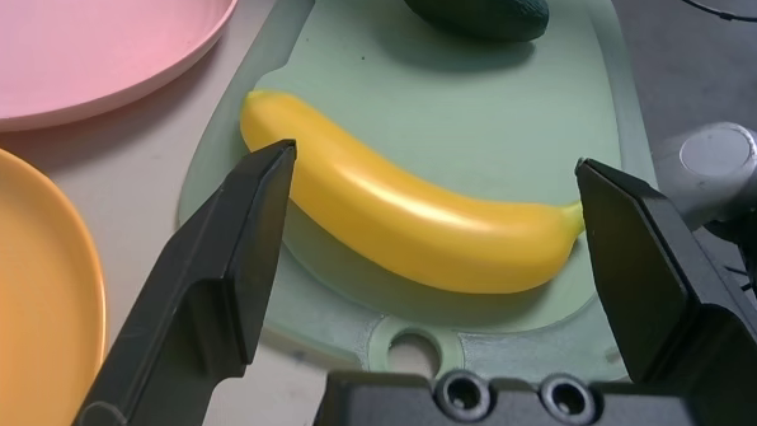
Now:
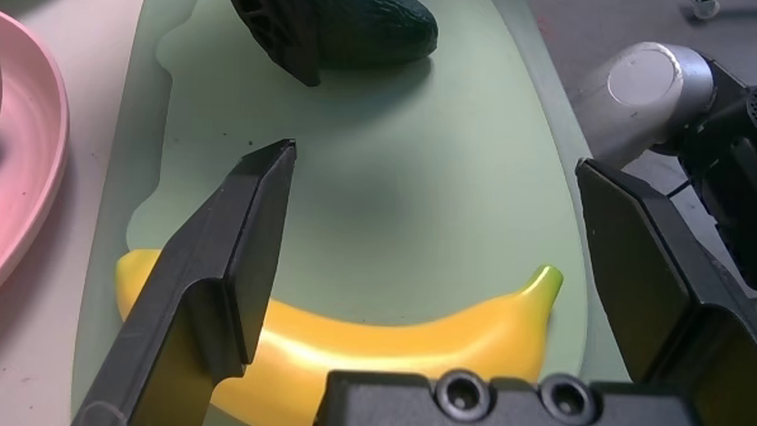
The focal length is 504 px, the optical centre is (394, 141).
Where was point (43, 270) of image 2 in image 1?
[187, 93]
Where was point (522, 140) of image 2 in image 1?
[591, 124]
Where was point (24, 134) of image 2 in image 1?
[201, 2]
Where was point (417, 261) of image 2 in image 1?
[476, 179]
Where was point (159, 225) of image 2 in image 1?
[279, 91]
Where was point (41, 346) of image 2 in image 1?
[172, 139]
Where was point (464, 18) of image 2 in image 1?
[564, 26]
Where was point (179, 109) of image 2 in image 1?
[315, 23]
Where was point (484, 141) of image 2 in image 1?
[557, 115]
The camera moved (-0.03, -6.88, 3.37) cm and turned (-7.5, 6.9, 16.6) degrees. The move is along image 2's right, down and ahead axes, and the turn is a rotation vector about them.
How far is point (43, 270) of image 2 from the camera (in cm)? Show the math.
Match in image 1: (187, 93)
Lens distortion: small
Without the rotation = (187, 93) rotated by (7.5, -6.9, -16.6) degrees = (94, 97)
Shift in y = 97 − 270 = -173 px
Pixels from centre = 97 − 141 = -44 px
Depth = (focal length × move down − pixels from centre × move ahead) ÷ shift = (504 × (-6.88) − (-44) × 3.37) ÷ (-173) = (-3467.52 − (-148.28)) ÷ (-173) = -3319.24 ÷ (-173) = 19.2 cm
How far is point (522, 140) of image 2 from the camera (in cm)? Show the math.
Match in image 1: (591, 124)
Lens distortion: small
Without the rotation = (591, 124) rotated by (7.5, -6.9, -16.6) degrees = (506, 14)
Shift in y = 14 − 140 = -126 px
Pixels from centre = 14 − 141 = -127 px
Depth = (focal length × move down − pixels from centre × move ahead) ÷ shift = (504 × (-6.88) − (-127) × 3.37) ÷ (-126) = (-3467.52 − (-427.99)) ÷ (-126) = -3039.53 ÷ (-126) = 24.1 cm
